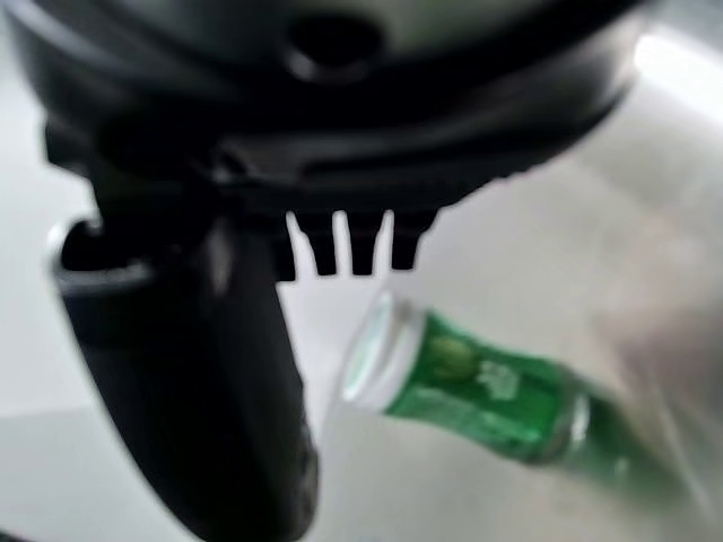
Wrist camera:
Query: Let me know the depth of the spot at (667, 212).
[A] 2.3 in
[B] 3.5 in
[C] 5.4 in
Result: [C] 5.4 in
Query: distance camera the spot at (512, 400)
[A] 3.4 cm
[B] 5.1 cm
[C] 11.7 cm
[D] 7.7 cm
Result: [C] 11.7 cm
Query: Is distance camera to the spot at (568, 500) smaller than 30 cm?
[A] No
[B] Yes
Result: [B] Yes
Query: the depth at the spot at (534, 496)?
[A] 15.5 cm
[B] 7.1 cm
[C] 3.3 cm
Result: [A] 15.5 cm
